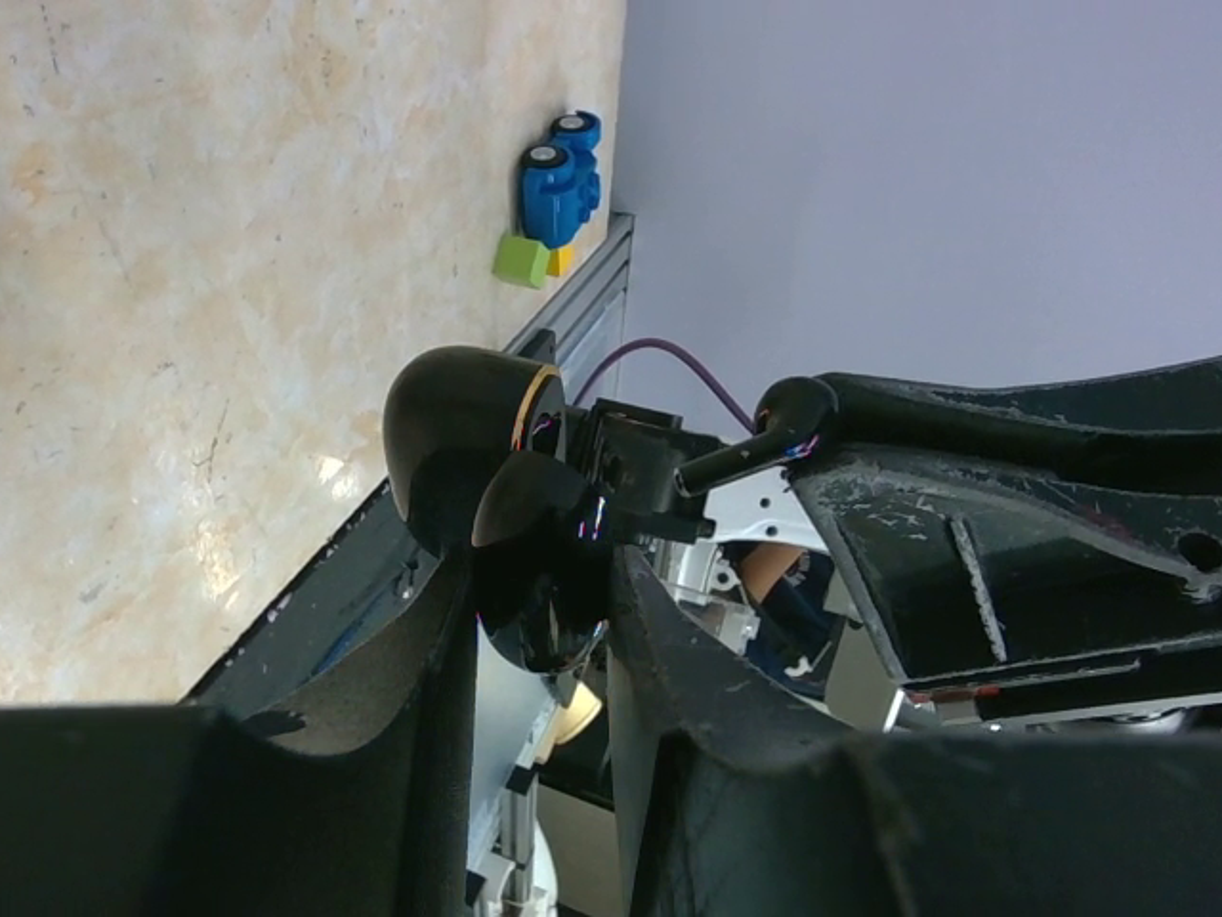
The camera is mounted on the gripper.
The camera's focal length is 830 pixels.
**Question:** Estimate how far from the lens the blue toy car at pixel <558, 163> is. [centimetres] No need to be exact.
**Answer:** 51 centimetres.

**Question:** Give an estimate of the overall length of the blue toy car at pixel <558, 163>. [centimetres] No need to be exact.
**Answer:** 9 centimetres.

